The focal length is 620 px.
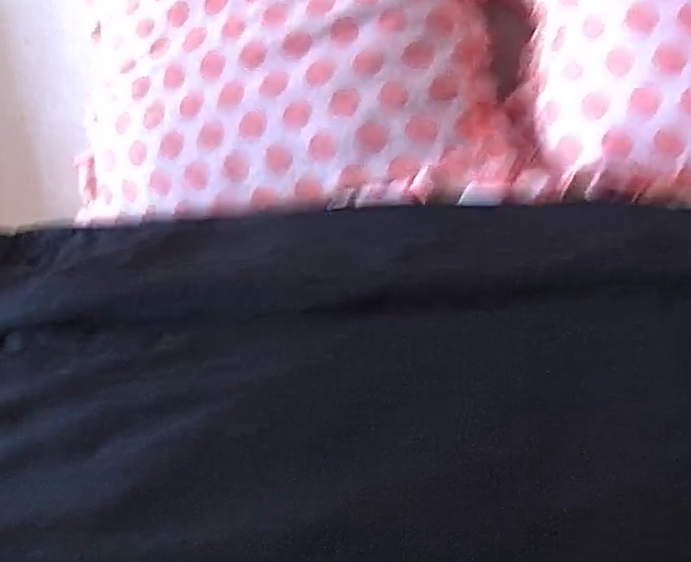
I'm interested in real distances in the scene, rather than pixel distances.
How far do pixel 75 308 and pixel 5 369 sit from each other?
0.065 metres

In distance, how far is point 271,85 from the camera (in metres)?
0.581

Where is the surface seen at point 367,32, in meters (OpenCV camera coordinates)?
(0.014, -0.233, 0.554)

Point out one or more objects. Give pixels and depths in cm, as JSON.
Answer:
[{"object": "pants", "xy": [430, 418], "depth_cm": 22.9}]

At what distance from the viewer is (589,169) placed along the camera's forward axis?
498 mm

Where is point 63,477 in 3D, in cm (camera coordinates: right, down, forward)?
(-12.5, 7.9, 24.3)

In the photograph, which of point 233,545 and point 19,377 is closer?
point 233,545

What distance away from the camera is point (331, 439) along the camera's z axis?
0.230m

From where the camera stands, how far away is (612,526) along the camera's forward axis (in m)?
0.164

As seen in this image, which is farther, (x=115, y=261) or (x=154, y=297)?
(x=115, y=261)

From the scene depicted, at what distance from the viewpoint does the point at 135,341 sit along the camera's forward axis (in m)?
0.337

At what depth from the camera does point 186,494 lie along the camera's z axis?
21.7cm

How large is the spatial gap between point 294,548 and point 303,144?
0.448 metres

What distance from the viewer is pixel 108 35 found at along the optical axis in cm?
66.5

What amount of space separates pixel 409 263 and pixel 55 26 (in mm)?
721

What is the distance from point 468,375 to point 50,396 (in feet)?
0.742

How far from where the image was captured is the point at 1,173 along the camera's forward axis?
2.887 ft

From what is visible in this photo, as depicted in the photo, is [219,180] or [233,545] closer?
[233,545]
